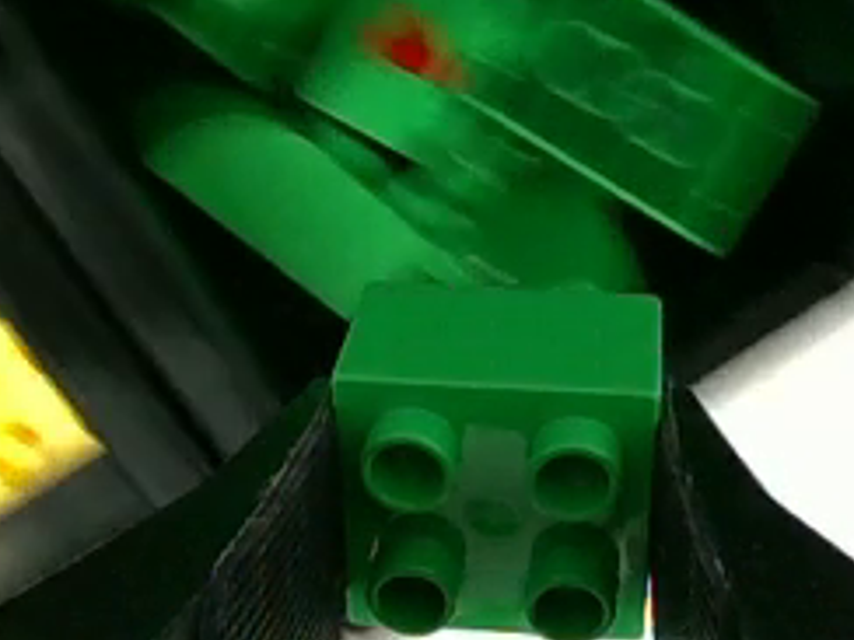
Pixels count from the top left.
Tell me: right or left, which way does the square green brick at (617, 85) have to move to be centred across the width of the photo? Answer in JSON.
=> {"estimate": "left"}
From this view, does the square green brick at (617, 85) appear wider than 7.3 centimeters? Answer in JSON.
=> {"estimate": false}
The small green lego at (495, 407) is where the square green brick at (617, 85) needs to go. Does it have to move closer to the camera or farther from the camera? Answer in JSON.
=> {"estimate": "closer"}
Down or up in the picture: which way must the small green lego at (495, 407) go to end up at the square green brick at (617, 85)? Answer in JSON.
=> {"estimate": "up"}
